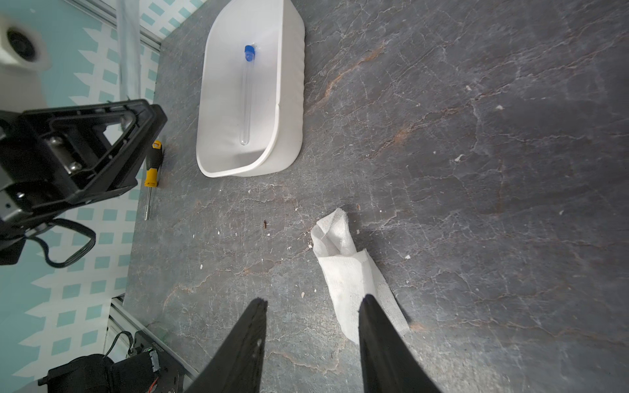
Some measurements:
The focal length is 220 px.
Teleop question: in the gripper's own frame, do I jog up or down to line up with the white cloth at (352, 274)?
The gripper should go down.
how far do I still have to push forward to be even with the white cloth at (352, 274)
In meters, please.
That'd be 0.081 meters.
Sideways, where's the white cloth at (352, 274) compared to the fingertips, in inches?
My estimate is 1.5 inches right.
